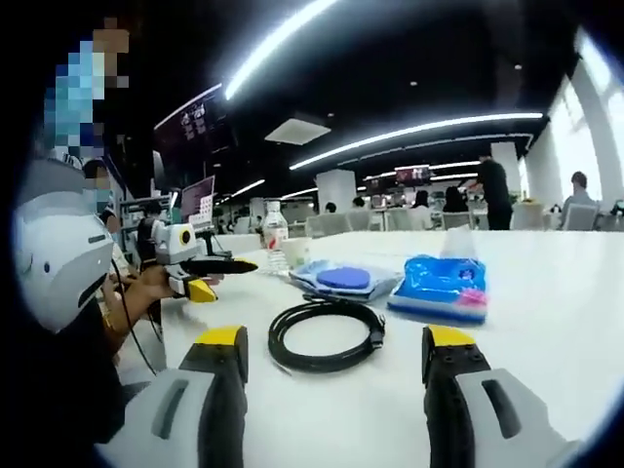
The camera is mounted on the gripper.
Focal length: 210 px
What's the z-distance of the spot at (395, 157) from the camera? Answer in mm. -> Approximately 5103 millimetres.
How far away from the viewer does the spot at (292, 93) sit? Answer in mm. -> 2680 millimetres, roughly.
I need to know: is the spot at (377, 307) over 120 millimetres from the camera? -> yes
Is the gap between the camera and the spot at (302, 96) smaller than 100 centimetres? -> no
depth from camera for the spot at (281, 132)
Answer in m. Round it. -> About 3.40 metres from the camera.
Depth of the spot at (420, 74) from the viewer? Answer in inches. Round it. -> I'd estimate 93 inches.
